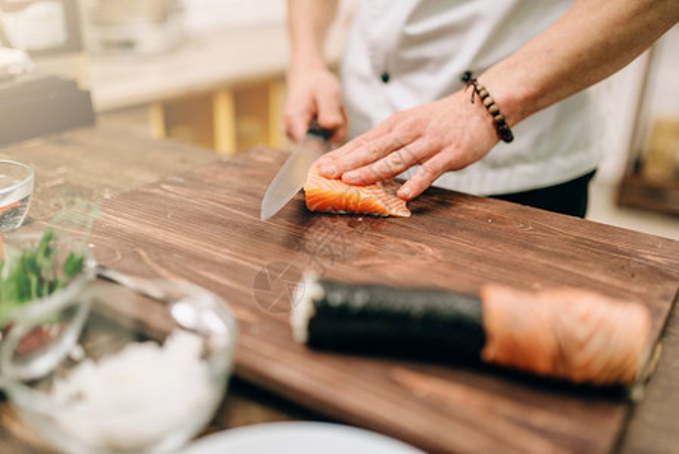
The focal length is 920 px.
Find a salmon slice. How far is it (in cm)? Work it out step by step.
Location: (353, 197)
Opposite edges: (304, 189), (407, 208)
Size in pixels = √((407 - 304)² + (208 - 189)²) = 105 px
Physical size ≈ 8.6 cm
Depth = focal length · physical size / size in pixels = 920 · 8.6 / 105 = 75.4 cm
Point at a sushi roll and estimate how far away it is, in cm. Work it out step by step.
Location: (481, 327)
Opposite edges: (294, 309), (651, 345)
Size in pixels = √((651 - 294)² + (345 - 309)²) = 359 px
Physical size ≈ 22.5 cm
Depth = focal length · physical size / size in pixels = 920 · 22.5 / 359 = 57.7 cm
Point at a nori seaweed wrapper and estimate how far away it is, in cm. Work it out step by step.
Location: (396, 321)
Opposite edges: (313, 314), (483, 329)
Size in pixels = √((483 - 313)² + (329 - 314)²) = 171 px
Physical size ≈ 10.8 cm
Depth = focal length · physical size / size in pixels = 920 · 10.8 / 171 = 58.1 cm
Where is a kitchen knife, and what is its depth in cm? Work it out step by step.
Location: (295, 171)
Opposite edges: (262, 220), (324, 129)
Size in pixels = √((324 - 262)² + (220 - 129)²) = 110 px
Physical size ≈ 9.5 cm
Depth = focal length · physical size / size in pixels = 920 · 9.5 / 110 = 79.5 cm
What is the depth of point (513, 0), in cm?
84.5
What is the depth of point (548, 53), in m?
0.77
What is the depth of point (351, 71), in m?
0.98
